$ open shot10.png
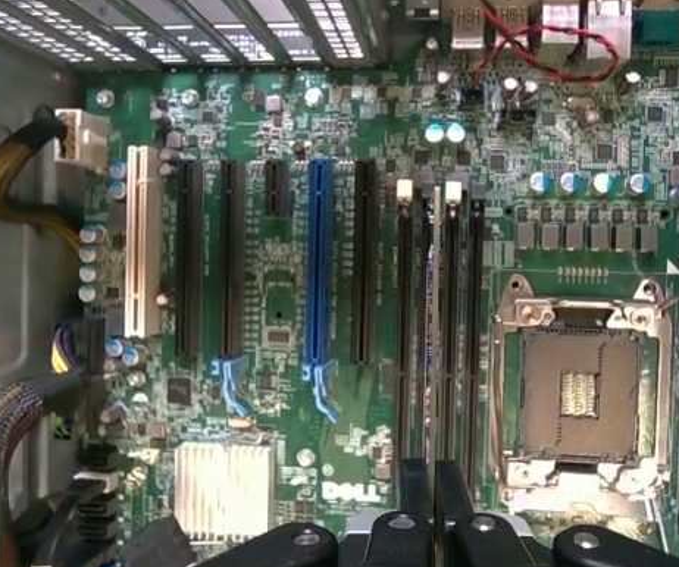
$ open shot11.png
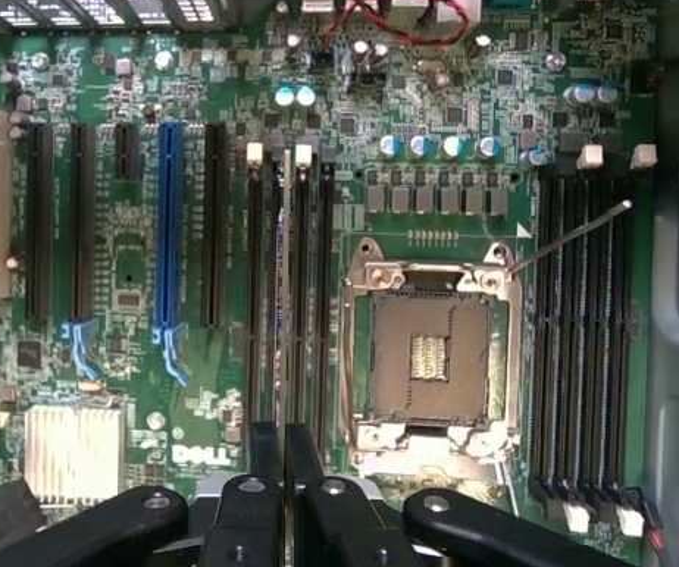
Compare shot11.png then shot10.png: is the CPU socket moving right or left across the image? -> right
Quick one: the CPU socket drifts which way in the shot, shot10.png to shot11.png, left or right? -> left
